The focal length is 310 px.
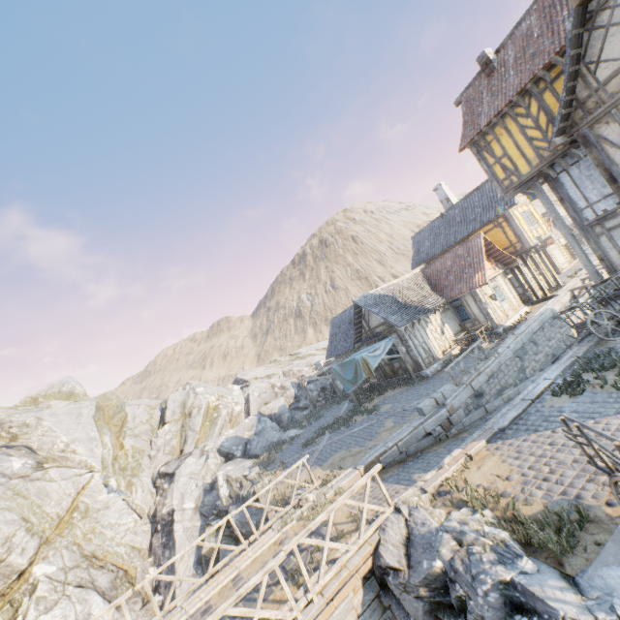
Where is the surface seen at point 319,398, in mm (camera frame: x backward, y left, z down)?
(-27875, -828, 7971)

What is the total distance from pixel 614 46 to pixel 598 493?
1189 cm

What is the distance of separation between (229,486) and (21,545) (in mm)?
10707

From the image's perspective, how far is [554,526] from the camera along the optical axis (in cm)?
537

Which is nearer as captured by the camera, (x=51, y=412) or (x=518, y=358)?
(x=518, y=358)

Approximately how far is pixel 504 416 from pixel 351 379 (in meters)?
9.96

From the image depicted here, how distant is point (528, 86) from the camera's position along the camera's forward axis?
477 inches

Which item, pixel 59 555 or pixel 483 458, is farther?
pixel 59 555

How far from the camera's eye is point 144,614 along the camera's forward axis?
16344mm

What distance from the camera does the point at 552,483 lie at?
634 centimetres

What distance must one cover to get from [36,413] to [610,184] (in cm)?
3434

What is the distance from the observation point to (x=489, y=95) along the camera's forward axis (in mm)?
14266

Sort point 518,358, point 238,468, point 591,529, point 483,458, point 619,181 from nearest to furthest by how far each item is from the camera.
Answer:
point 591,529
point 483,458
point 619,181
point 518,358
point 238,468

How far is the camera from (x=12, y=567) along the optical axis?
15336mm

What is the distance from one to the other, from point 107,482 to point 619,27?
3140cm

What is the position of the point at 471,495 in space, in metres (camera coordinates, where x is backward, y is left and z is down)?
(-6.93, -3.61, 4.15)

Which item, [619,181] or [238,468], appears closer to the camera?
[619,181]

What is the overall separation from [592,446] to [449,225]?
25.1m

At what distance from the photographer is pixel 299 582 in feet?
23.5

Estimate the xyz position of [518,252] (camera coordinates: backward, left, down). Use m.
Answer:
(-22.31, -15.03, -4.15)

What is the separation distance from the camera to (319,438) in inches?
713

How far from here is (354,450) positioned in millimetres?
13523

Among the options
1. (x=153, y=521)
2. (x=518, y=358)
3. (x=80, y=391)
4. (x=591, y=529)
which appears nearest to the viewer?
(x=591, y=529)
